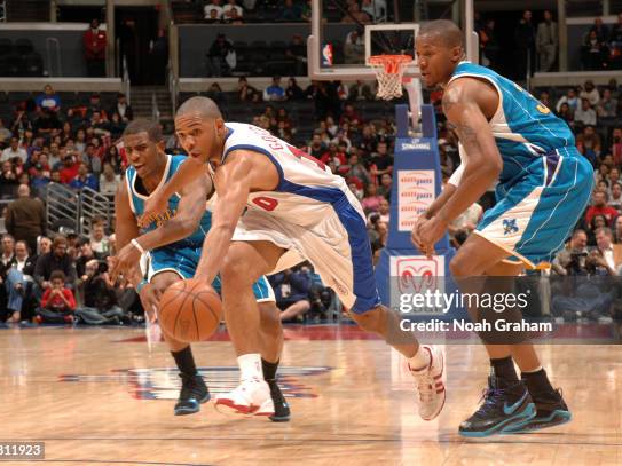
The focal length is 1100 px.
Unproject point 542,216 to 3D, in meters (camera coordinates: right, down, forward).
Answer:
(1.09, -0.08, 5.18)

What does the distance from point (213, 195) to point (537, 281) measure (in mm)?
5825

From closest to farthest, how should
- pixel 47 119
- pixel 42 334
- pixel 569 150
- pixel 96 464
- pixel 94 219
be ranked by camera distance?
pixel 96 464 → pixel 569 150 → pixel 42 334 → pixel 94 219 → pixel 47 119

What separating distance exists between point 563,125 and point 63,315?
34.1 feet

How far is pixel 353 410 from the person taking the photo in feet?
20.3

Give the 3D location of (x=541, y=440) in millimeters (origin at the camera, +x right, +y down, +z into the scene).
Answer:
(1055, 950, 5020)

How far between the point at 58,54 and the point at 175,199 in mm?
18803

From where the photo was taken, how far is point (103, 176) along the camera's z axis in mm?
18164

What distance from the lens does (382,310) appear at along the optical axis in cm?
563

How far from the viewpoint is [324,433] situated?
5.36m

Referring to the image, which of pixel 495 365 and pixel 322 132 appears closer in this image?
pixel 495 365

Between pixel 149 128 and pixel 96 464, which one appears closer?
pixel 96 464

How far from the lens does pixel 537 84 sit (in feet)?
76.4

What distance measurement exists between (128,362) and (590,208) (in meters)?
7.94

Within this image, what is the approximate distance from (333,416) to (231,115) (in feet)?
53.4

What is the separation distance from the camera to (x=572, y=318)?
38.8 ft

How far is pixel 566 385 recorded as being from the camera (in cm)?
729

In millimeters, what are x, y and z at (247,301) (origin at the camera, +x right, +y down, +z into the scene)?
(-299, 326, 5218)

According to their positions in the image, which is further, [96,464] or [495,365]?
[495,365]

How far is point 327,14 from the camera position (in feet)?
57.5

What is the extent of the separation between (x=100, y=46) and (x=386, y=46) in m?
12.1

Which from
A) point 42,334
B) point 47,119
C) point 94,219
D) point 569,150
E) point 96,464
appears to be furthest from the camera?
point 47,119

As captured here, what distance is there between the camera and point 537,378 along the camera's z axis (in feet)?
17.6
